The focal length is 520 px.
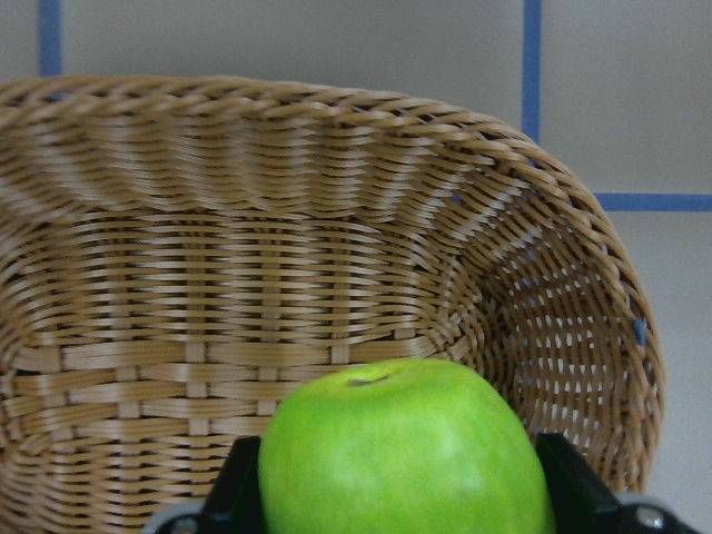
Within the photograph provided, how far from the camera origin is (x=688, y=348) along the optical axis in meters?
0.30

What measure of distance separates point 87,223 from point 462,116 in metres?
0.17

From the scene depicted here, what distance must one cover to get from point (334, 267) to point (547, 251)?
0.10 meters

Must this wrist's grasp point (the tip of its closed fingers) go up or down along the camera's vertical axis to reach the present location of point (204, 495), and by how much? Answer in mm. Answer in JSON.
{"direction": "down", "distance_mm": 50}

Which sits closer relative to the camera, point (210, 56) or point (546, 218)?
point (546, 218)

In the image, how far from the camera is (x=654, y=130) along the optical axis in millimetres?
288

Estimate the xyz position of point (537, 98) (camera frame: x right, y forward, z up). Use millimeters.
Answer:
(96, 277, 90)

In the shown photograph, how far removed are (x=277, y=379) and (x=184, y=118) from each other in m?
0.12

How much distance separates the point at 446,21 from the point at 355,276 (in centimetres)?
14.0

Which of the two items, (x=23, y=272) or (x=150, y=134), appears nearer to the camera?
(x=150, y=134)

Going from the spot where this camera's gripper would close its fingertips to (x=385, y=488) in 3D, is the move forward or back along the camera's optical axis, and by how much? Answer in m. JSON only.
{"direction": "back", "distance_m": 0.042}

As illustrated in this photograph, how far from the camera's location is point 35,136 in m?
0.19

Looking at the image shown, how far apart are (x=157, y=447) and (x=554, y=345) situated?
192 mm

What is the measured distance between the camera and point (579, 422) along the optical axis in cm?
23.6

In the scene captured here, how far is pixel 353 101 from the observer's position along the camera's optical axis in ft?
0.65

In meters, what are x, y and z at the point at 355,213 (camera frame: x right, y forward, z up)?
(-0.001, 0.252, 0.026)

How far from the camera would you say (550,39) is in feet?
0.91

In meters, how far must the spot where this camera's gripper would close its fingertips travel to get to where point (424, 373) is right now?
0.03

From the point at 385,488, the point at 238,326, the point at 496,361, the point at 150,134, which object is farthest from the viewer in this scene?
the point at 496,361

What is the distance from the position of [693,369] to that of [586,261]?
13.9 cm

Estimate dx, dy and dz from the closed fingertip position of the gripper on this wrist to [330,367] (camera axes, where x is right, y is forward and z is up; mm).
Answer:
(-25, 90, 9)

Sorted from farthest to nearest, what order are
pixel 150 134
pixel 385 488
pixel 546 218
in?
pixel 546 218 → pixel 150 134 → pixel 385 488

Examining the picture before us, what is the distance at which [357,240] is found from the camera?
0.836 feet

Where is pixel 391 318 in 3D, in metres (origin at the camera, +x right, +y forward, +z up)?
(0.016, 0.258, -0.026)

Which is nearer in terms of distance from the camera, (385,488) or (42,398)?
(385,488)

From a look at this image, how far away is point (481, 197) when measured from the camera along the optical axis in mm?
229

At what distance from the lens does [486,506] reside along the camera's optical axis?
0.394 feet
